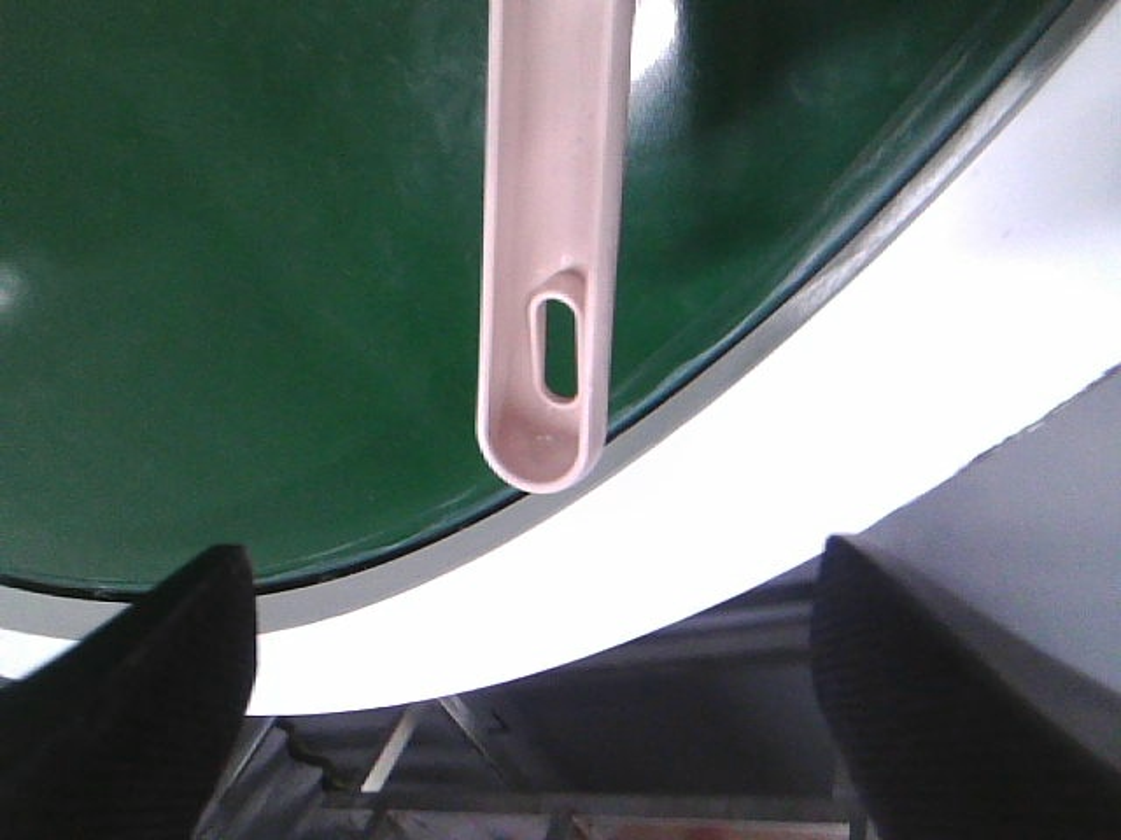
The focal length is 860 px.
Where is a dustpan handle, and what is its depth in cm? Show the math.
Location: (557, 263)
Edge pixels: (483, 243), (617, 247)
Size in pixels = sqrt((617 - 483)^2 + (247 - 243)^2) = 134 px
True size: about 3.0 cm
Depth = focal length * true size / size in pixels = 860 * 3.0 / 134 = 19.3 cm
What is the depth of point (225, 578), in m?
0.103
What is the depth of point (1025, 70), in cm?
19.5
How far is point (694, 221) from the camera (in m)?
0.263
